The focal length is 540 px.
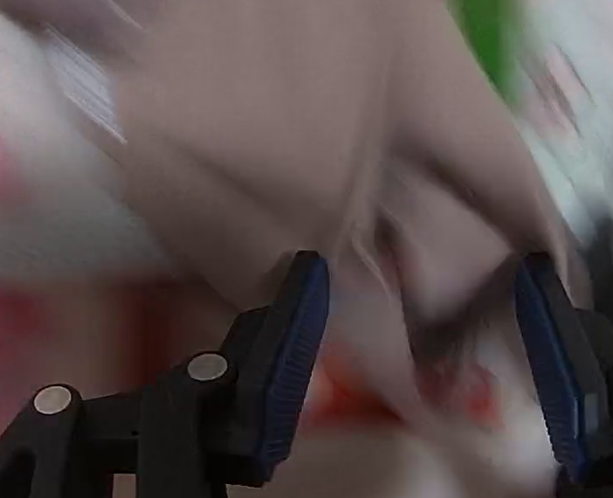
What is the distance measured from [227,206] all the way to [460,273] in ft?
0.20

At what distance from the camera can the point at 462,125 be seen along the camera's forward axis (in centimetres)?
12.4

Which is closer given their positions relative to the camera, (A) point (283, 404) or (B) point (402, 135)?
(A) point (283, 404)

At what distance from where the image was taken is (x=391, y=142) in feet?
0.41

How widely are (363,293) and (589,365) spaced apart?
0.214ft

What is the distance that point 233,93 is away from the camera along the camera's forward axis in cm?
11.9

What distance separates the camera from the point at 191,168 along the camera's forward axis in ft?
0.39

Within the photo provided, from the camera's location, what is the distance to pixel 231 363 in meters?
0.09

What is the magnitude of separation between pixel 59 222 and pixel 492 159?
103 mm

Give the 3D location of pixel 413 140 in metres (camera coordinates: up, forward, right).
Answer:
(0.026, 0.126, 0.026)

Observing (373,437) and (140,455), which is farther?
(373,437)

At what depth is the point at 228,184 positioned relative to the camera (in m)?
0.12

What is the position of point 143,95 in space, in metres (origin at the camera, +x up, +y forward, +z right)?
(0.033, 0.116, -0.038)

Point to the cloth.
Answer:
(281, 66)

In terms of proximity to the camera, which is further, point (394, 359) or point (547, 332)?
point (394, 359)

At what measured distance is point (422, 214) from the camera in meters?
0.13

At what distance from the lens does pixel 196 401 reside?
3.16 inches
